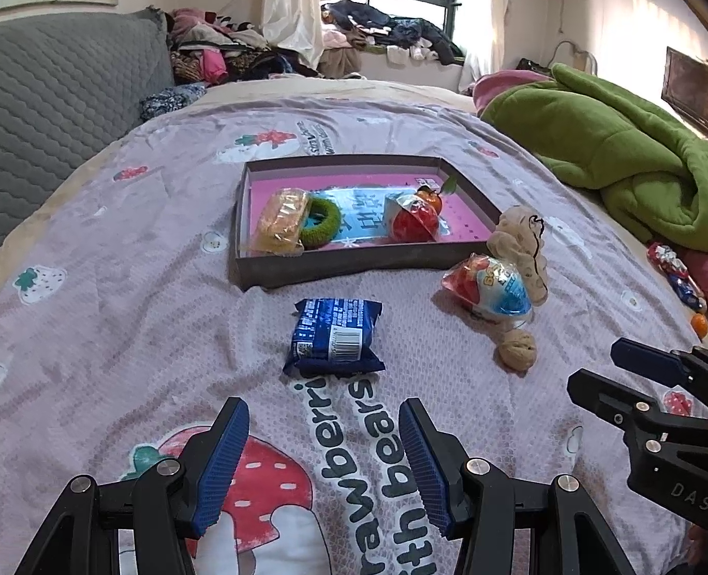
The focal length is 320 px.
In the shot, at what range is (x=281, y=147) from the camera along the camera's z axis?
52.2 cm

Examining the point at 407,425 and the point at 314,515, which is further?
the point at 314,515

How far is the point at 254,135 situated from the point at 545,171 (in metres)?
0.591

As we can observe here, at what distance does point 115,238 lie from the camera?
0.309 metres

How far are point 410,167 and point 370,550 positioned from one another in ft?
1.571

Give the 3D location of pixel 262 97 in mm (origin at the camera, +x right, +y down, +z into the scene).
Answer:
(-300, -676, 950)

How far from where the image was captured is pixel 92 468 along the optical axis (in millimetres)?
128

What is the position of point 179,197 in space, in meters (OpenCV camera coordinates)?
(-0.235, -0.129, 0.380)

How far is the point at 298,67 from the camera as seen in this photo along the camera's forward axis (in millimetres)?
1812

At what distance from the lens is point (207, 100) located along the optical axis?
1042 mm

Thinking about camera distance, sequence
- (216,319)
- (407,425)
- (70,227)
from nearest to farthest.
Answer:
(407,425), (216,319), (70,227)

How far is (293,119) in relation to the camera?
65.7cm

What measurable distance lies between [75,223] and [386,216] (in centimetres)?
44.0

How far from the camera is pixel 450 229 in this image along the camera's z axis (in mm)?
367

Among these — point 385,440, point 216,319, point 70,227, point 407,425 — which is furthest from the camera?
point 70,227

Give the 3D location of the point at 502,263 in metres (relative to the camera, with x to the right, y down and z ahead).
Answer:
(0.123, -0.022, 0.245)

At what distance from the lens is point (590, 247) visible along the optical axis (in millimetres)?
389

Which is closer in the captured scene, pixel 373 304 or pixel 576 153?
pixel 373 304

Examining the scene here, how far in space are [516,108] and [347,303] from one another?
80.6 cm

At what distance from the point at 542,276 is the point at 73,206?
0.665 m

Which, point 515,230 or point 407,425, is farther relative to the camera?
point 515,230

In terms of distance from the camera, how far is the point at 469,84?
7.805ft

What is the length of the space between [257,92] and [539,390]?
1338mm
